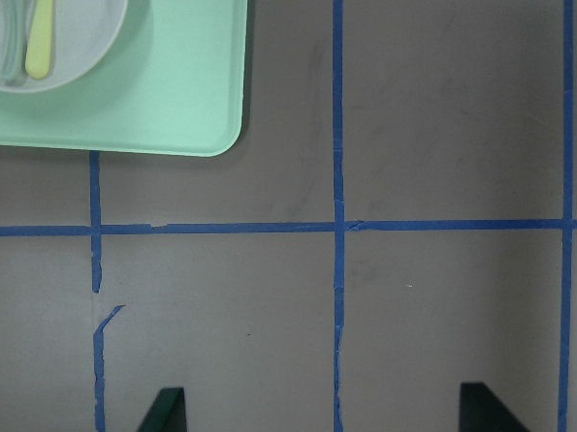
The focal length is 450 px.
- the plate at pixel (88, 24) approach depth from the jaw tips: 31cm
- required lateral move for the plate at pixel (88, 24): Left
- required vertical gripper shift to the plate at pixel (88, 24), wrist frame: Up by 23cm
